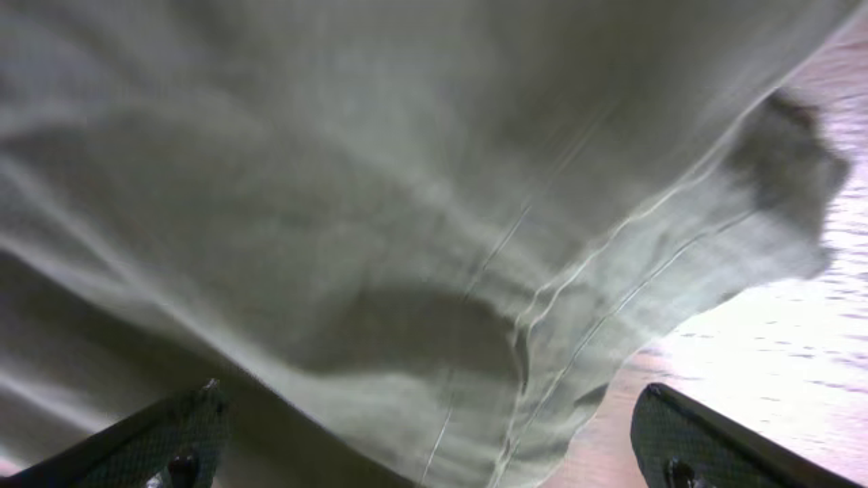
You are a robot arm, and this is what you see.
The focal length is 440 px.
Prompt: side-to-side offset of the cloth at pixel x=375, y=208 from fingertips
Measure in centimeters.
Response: 1.6 centimeters left

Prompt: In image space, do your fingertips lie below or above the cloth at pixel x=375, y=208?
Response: below

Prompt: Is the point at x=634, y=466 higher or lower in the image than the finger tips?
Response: lower

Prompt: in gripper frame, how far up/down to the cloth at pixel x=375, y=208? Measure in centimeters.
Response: 2.8 centimeters up

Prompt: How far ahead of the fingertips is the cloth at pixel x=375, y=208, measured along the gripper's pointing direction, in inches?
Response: 1.8 inches

